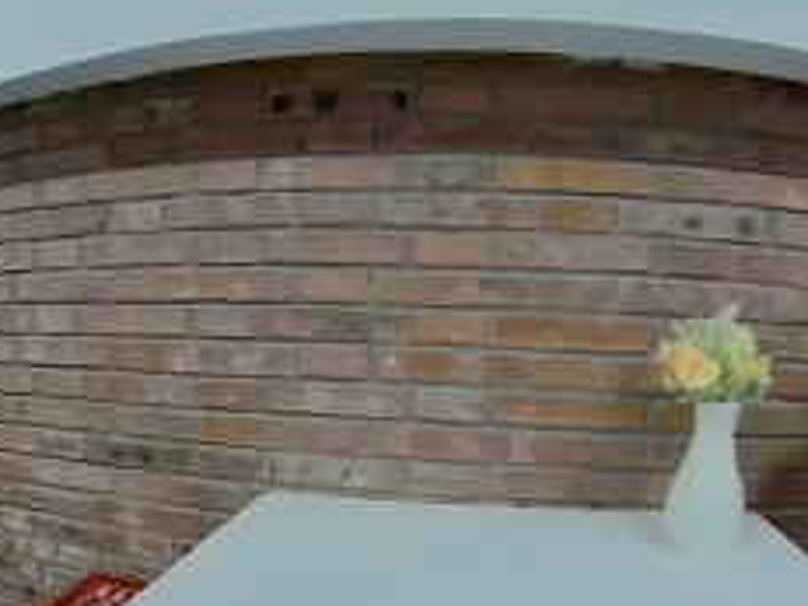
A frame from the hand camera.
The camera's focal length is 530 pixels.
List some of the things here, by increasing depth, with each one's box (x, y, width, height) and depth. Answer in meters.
1. yellow flower bouquet: [658, 305, 112, 98]; 0.588 m
2. white vase: [665, 403, 80, 147]; 0.647 m

